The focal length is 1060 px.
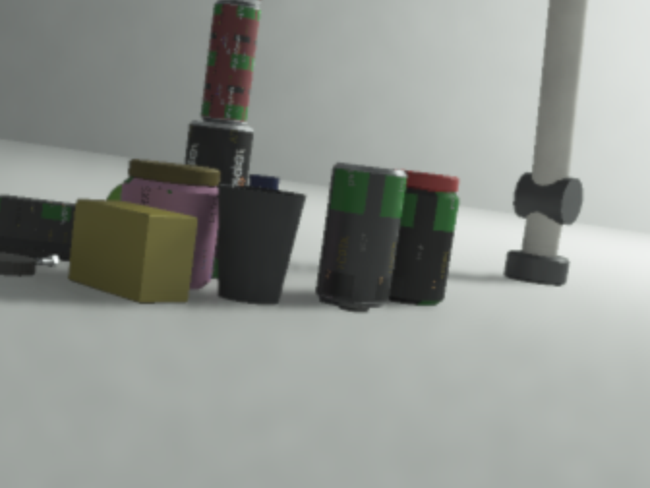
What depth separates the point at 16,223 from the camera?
1072 millimetres

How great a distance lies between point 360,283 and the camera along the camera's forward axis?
3.034ft

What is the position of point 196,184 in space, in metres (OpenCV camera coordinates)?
(-0.107, -0.049, 0.879)

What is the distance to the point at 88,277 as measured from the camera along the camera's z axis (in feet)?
2.731

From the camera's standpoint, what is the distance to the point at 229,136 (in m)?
1.169

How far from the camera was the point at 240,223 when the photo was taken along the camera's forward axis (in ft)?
2.793

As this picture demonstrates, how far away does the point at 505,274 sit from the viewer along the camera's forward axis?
136.5 cm

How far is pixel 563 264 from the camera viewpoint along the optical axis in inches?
52.92

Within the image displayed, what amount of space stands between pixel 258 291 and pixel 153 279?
103mm

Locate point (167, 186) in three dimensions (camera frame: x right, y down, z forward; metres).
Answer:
(-0.130, -0.047, 0.869)

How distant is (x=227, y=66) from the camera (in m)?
1.172

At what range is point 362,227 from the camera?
0.920 m

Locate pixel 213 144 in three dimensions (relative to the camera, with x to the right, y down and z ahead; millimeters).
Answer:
(-123, -110, 1167)
